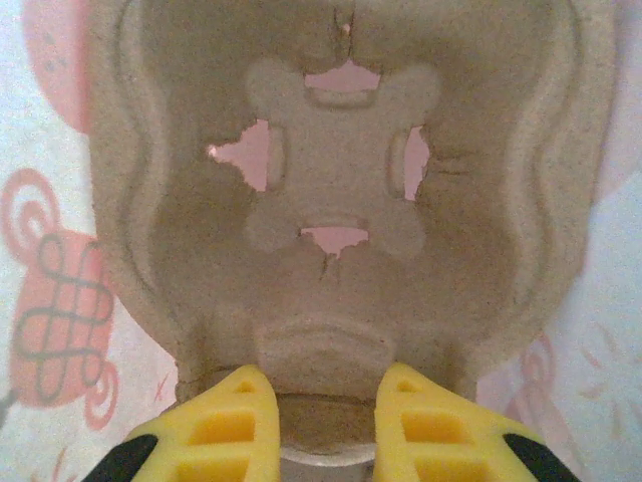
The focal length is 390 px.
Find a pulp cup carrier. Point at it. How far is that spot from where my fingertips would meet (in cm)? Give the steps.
Where the fingertips would meet: at (328, 391), depth: about 9.3 cm
Pulp cup carrier: at (331, 192), depth: about 11.6 cm
Ahead = object depth - fingertip depth = 11.6 - 9.3 = 2.3 cm
Right of the fingertips: about 0.1 cm
Down from the fingertips: about -5.0 cm
Distance = sqrt(ahead^2 + right^2 + down^2) = sqrt(2.3^2 + 0.1^2 + (-5.0)^2) = 5.5 cm
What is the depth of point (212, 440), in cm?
7.0
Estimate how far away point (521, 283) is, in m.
0.086
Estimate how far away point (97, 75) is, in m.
0.079
